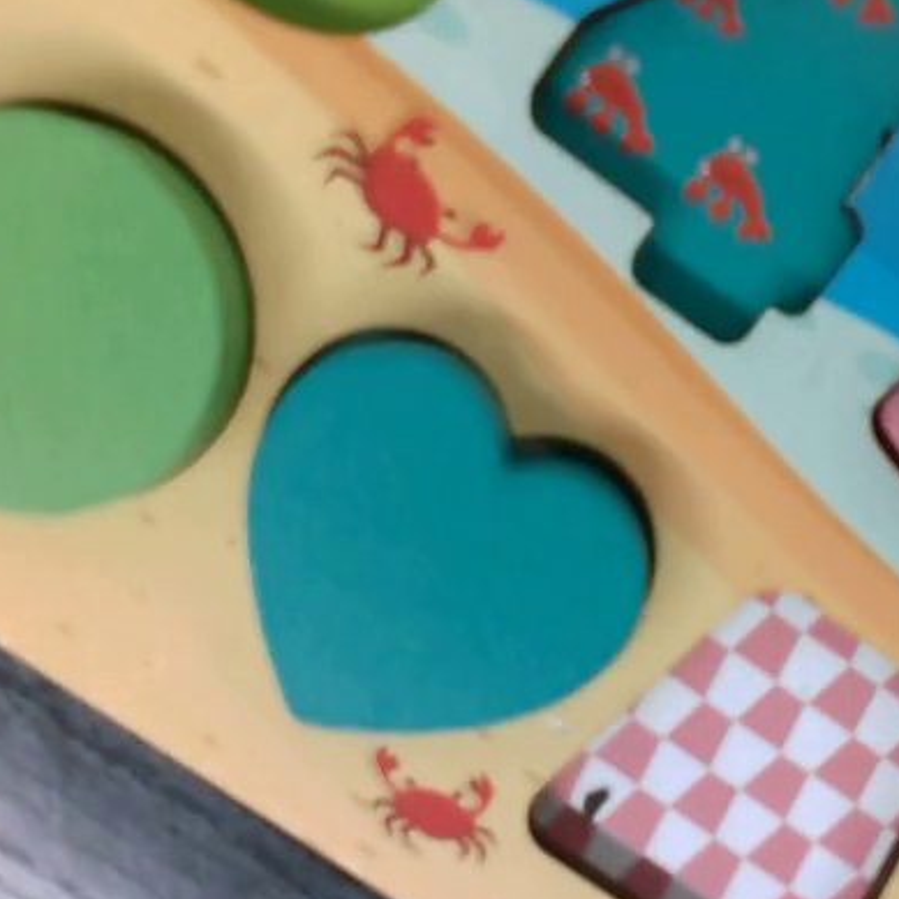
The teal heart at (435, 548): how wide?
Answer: approx. 35 millimetres
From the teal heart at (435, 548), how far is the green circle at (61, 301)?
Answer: approx. 37 millimetres
